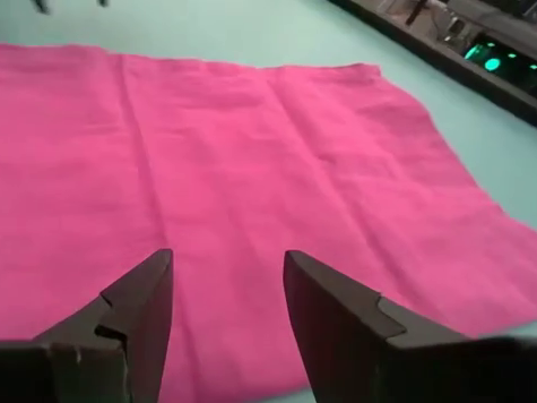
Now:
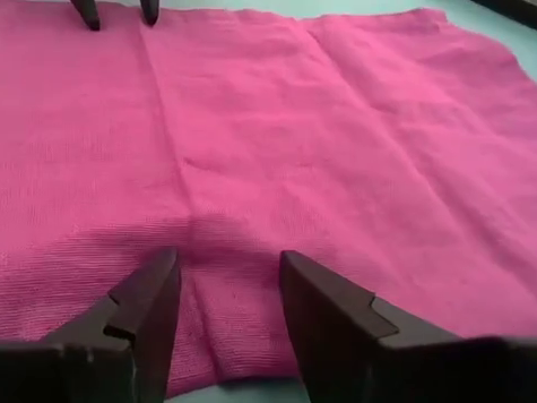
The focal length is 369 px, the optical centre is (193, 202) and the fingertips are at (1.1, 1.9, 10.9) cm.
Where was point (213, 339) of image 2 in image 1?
[196, 365]
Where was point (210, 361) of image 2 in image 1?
[192, 389]
